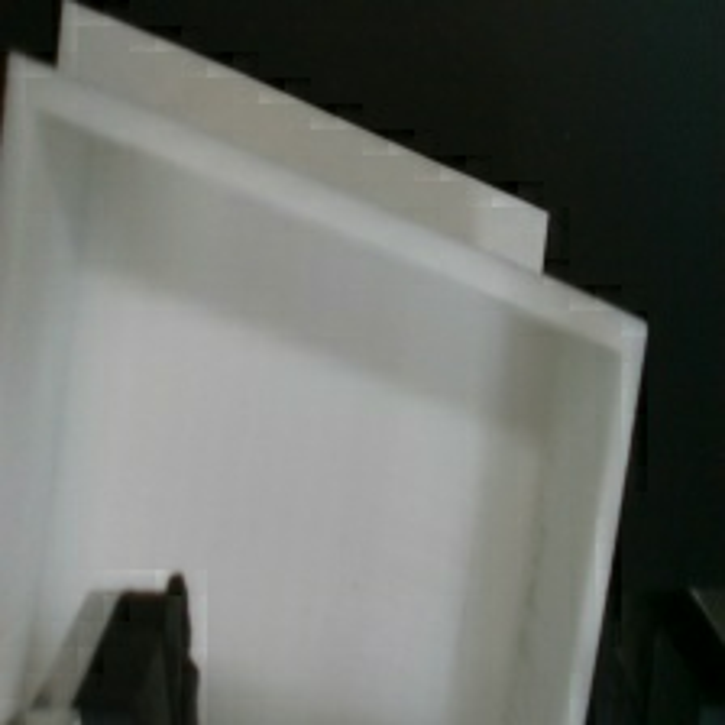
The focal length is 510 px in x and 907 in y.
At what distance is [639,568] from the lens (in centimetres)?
23.1

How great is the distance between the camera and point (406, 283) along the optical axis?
0.385 feet

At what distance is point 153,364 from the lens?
0.373 feet

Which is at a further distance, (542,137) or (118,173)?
(542,137)

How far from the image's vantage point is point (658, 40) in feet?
0.721

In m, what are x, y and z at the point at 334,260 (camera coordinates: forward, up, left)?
(0.116, 0.012, 0.007)

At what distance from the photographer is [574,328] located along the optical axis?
96mm

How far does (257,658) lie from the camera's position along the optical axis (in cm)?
11.9

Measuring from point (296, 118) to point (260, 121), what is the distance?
12 mm

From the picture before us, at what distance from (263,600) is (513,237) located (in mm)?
117

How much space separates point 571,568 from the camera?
0.106 metres

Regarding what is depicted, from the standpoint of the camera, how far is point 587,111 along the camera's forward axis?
21.7 cm

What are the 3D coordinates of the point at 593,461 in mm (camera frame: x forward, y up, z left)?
(103, -12, -45)

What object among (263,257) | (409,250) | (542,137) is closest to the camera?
(409,250)

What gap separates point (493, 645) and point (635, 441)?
138 millimetres

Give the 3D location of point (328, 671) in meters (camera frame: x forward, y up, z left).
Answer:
(0.121, -0.042, 0.009)

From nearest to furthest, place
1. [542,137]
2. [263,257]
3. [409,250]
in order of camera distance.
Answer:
1. [409,250]
2. [263,257]
3. [542,137]

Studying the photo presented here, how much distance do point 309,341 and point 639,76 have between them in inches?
7.00

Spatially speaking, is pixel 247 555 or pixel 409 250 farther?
pixel 247 555

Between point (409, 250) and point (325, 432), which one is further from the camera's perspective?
point (325, 432)

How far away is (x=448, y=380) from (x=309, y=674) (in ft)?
0.167

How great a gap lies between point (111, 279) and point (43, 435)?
0.89 inches

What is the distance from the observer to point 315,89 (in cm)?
20.4
